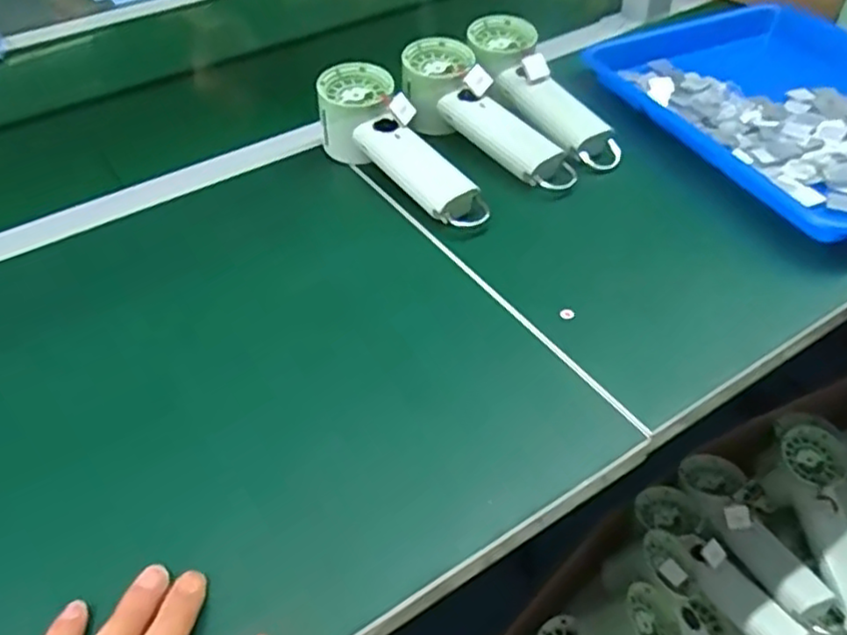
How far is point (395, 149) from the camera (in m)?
0.51
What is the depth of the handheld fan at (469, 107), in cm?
57.5
